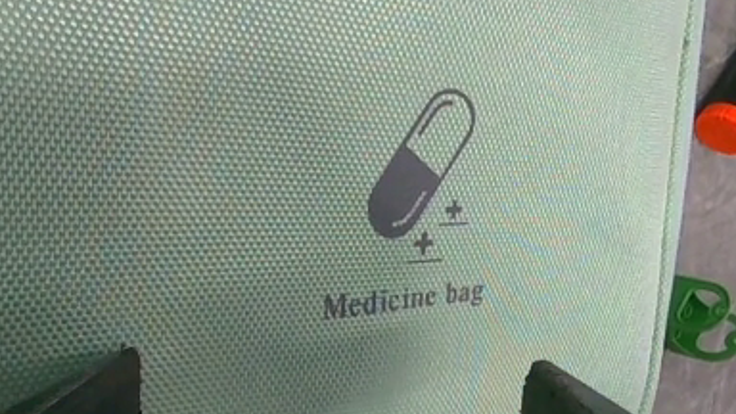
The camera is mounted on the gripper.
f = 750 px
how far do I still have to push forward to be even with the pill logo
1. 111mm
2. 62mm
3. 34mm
2
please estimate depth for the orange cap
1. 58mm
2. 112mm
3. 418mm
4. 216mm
3
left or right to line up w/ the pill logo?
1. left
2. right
2
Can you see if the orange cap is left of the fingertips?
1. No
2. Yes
1
